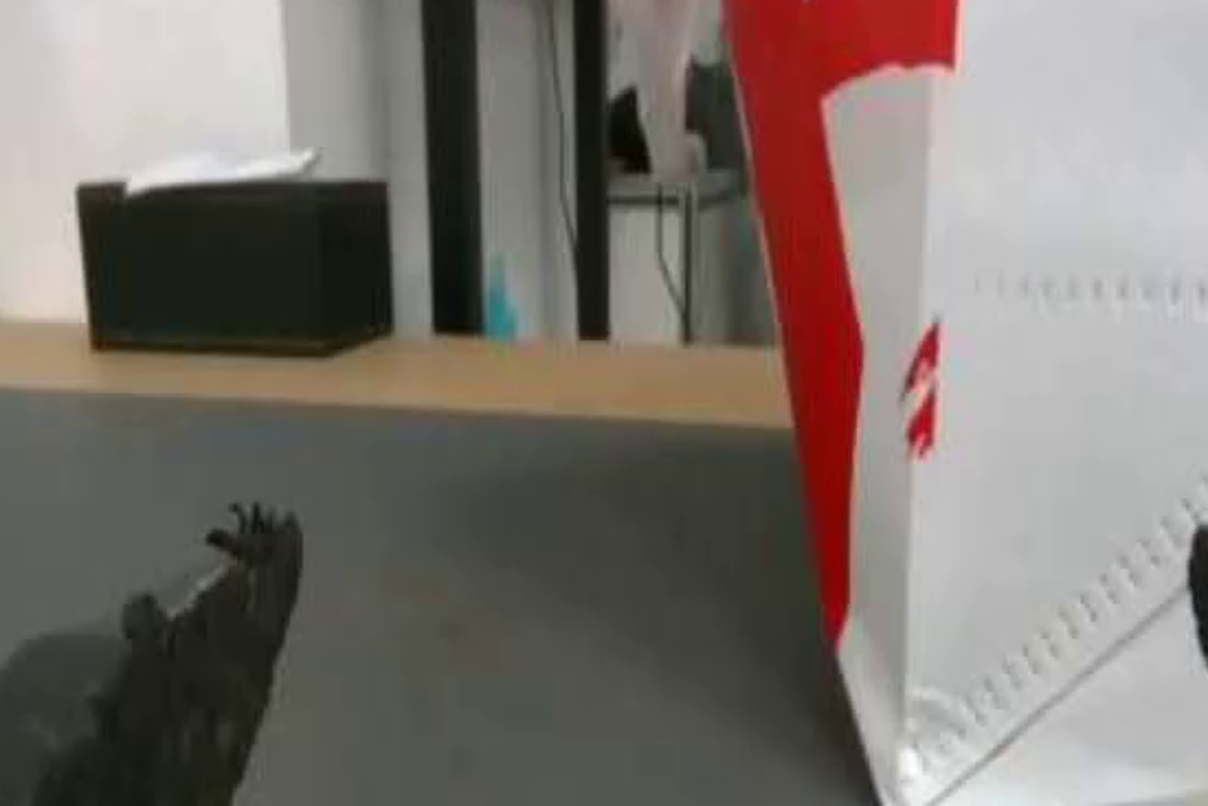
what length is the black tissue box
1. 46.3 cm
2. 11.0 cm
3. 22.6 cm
3
